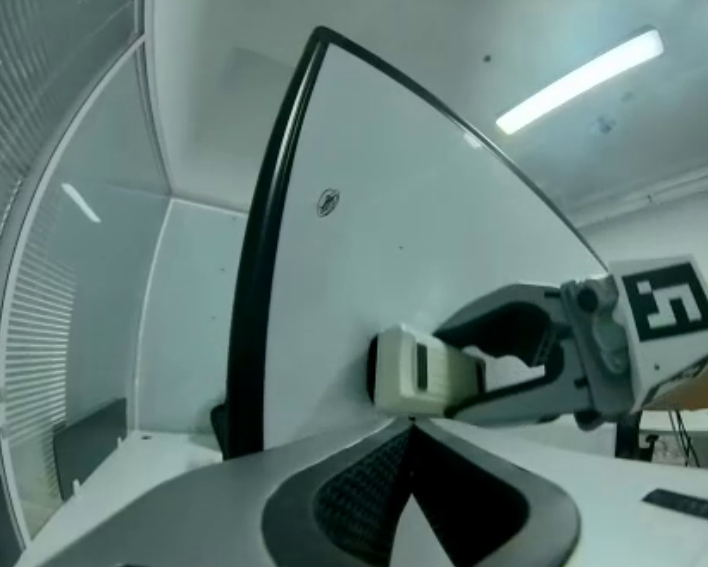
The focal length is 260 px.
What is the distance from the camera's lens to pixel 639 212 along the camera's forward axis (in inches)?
64.24

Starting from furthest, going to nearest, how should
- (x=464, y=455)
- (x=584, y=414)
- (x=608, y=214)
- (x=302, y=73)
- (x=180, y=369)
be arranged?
(x=608, y=214), (x=180, y=369), (x=302, y=73), (x=584, y=414), (x=464, y=455)

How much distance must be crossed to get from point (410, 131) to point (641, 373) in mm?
291

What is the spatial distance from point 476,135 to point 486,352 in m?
0.315

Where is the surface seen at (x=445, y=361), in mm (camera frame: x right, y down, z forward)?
(63, 56, 171)

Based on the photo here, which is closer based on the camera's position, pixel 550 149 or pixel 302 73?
pixel 302 73

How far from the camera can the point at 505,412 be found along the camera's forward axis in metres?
0.135

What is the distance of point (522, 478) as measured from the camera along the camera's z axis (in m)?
0.053

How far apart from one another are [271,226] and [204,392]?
6.200ft

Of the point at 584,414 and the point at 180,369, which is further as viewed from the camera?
the point at 180,369

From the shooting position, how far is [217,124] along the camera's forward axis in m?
1.901

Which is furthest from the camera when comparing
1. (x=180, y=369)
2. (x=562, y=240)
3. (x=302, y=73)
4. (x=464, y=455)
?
(x=180, y=369)

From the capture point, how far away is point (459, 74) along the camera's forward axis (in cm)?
183.5

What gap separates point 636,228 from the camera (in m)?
1.666

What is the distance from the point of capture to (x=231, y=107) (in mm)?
1950

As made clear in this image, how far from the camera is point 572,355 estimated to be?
13.4 centimetres

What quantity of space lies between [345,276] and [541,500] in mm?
162

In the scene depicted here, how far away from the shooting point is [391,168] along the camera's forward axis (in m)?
0.229

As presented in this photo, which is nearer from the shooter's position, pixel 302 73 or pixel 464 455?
pixel 464 455

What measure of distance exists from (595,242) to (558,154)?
116.2 cm

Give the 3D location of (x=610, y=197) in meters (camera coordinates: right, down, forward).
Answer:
(2.479, -0.899, 1.737)

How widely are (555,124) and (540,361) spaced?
2.300 meters

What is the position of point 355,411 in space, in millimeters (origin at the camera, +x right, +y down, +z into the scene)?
(-1, 86, 167)
